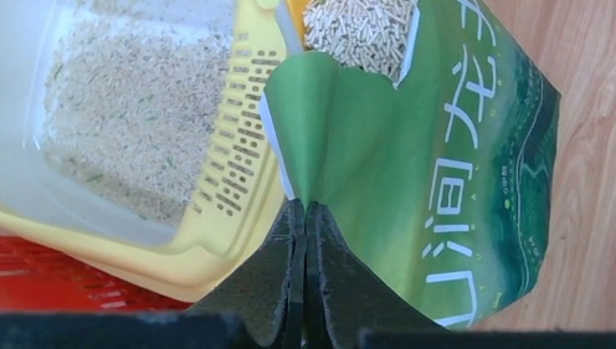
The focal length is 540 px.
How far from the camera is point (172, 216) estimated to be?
0.512 m

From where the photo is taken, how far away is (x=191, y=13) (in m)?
0.507

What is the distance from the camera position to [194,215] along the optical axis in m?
0.405

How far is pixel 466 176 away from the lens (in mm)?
248

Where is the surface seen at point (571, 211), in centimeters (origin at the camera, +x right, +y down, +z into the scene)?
(19.0, 2.7, 38.4)

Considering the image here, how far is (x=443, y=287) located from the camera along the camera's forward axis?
0.790ft

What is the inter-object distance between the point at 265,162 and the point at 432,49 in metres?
0.189

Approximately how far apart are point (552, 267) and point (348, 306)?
0.356 meters

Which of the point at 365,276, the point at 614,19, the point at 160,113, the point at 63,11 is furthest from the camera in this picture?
the point at 63,11

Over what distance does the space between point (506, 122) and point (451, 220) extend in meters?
0.067

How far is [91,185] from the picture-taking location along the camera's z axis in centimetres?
55.2

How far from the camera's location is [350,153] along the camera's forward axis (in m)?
0.171

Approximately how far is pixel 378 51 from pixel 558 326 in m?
0.288

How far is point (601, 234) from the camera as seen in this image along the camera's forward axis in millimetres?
377

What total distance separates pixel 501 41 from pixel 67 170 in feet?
1.528

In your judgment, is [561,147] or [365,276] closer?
[365,276]

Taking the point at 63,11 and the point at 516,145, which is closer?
the point at 516,145

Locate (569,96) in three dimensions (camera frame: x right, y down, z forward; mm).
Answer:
(190, -57, 384)

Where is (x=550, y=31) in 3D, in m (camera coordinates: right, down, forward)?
(0.179, -0.105, 0.389)

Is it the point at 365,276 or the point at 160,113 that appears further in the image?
the point at 160,113

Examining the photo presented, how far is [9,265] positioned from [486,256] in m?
0.346

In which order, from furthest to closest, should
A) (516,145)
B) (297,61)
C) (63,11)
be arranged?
(63,11) → (516,145) → (297,61)

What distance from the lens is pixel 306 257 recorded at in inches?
4.13
